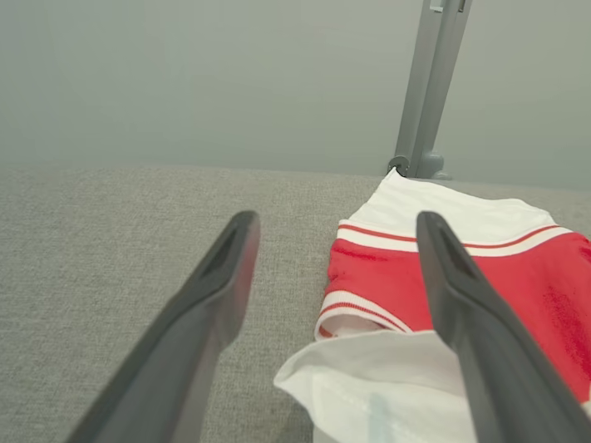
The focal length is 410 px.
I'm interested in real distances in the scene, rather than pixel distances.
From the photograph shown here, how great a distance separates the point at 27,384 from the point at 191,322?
0.158 meters

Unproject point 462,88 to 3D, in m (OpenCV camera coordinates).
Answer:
(0.267, -0.211, 0.610)

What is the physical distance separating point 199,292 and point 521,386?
0.058 meters

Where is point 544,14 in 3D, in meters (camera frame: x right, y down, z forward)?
(0.363, -0.302, 0.541)

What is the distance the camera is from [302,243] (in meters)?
0.270

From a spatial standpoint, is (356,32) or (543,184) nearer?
(356,32)

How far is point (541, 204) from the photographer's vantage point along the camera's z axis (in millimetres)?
344

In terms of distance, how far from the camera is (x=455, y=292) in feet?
0.257

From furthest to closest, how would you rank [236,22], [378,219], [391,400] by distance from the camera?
[236,22] → [378,219] → [391,400]

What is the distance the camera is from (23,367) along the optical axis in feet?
0.637

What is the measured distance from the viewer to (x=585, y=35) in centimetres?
55.4

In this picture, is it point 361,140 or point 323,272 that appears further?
point 361,140

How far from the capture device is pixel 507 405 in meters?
0.060

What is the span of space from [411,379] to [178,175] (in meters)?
0.268

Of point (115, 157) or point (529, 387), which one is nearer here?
point (529, 387)

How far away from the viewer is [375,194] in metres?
0.327

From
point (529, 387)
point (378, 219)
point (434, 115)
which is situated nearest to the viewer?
point (529, 387)

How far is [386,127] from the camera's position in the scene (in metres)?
0.645

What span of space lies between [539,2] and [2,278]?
0.688 metres

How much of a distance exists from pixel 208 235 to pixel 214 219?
0.068 feet

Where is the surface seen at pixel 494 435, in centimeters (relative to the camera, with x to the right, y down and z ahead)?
(3.1, 3.4, 6.2)

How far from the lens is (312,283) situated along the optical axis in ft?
0.783
